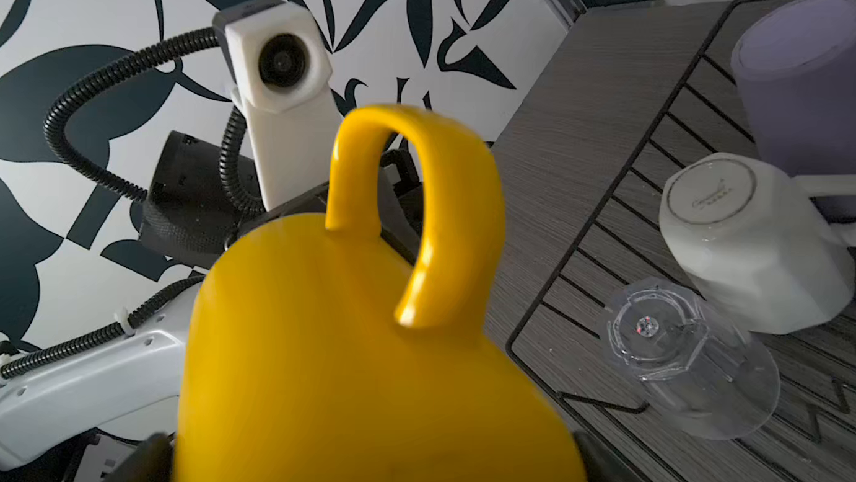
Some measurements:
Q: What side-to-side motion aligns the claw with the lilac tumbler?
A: Should be 260 mm to the right.
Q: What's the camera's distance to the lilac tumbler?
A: Looks like 233 mm.
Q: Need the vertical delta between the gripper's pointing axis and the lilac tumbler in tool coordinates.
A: Roughly 33 mm up.
